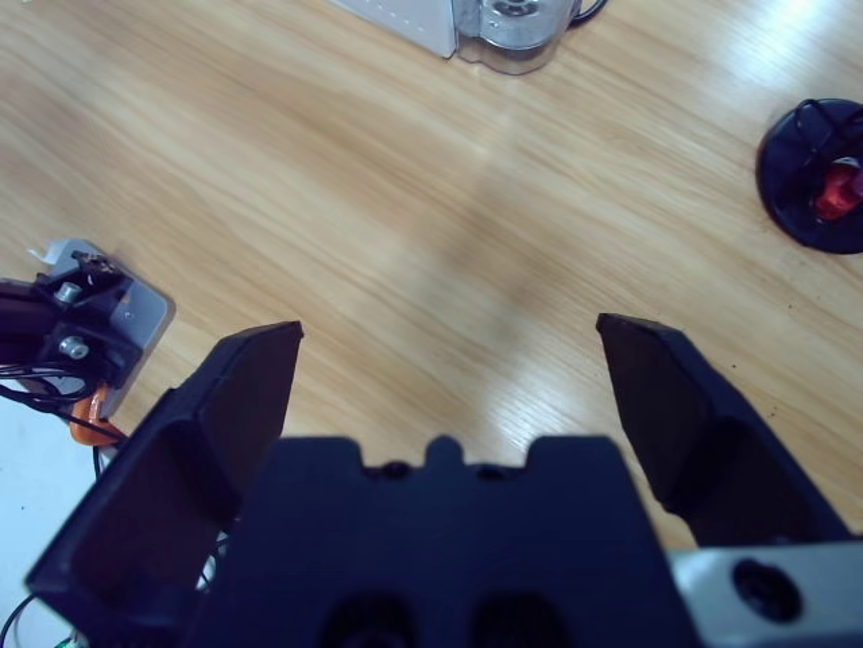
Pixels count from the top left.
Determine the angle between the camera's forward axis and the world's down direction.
Approximately 9 degrees.

